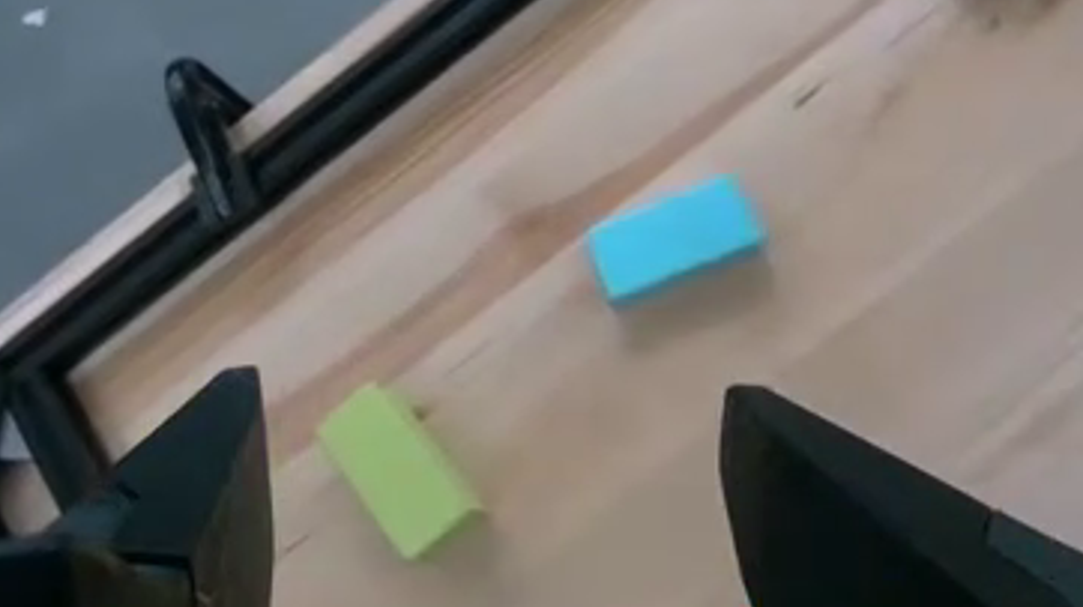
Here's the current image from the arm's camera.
(1) Would the lime green block seen at (402, 470) go between two walls 20mm apart?
Solution: no
(2) Would the light blue block seen at (677, 237) go between two walls 20mm apart?
Solution: no
(3) How long would the light blue block seen at (677, 237) be if I held it up to a ruler?
Solution: 62mm
(4) Longest side of the lime green block seen at (402, 470) — how long?
Solution: 60mm
